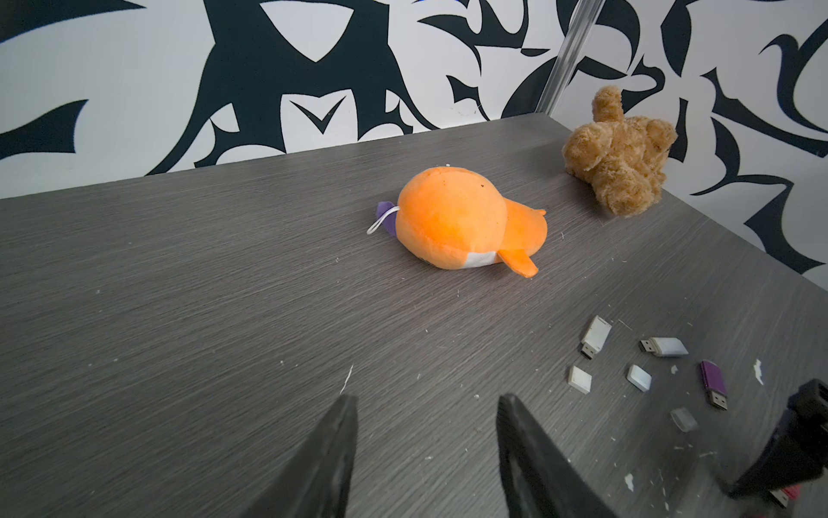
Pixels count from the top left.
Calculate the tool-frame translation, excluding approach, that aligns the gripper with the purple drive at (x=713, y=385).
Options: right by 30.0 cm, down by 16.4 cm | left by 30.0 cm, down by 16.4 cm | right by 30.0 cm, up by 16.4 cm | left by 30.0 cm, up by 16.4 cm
right by 30.0 cm, down by 16.4 cm
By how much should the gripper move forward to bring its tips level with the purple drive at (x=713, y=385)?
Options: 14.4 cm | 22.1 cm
14.4 cm
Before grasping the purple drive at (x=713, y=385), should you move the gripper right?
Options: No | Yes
Yes
